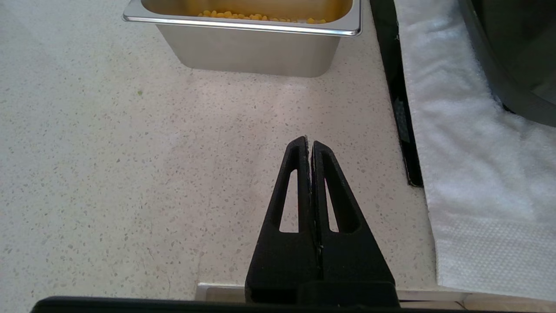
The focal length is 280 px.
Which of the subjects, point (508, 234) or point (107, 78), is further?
point (107, 78)

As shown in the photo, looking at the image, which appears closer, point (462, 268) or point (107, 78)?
point (462, 268)

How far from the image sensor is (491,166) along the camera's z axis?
280mm

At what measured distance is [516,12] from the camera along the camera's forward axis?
1.035 feet

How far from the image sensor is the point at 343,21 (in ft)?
0.865

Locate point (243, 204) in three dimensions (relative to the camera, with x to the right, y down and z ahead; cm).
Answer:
(-3.4, 4.3, 28.1)

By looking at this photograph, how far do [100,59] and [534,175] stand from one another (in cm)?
52.4

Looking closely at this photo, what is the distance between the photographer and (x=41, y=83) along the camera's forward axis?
361 mm

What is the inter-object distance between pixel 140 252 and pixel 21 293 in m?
0.108

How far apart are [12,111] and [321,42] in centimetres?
37.9

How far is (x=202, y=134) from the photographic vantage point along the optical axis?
1.039 feet

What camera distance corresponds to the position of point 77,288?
25.2 cm

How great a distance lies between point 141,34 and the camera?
0.392m

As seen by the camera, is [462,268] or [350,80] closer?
[462,268]

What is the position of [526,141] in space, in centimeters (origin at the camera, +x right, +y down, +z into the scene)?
(25.9, -1.9, 29.1)

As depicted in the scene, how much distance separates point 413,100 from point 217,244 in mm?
262

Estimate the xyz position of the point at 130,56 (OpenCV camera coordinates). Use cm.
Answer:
(-19.7, -13.9, 37.4)

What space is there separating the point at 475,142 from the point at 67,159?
1.443ft

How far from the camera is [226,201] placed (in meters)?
0.282

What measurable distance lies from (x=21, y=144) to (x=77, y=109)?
71 millimetres

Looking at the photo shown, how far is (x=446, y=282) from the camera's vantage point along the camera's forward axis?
244 millimetres
